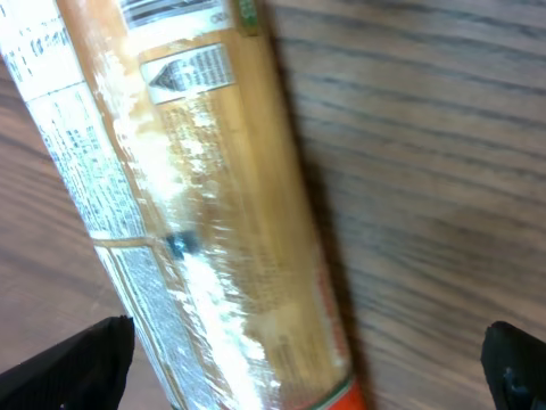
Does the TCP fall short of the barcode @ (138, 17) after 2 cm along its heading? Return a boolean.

True

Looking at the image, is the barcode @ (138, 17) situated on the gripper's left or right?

Pretty sure it's left.

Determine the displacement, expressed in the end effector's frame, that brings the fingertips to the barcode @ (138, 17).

It's 4.5 cm to the left, 7.6 cm up and 3.7 cm forward.

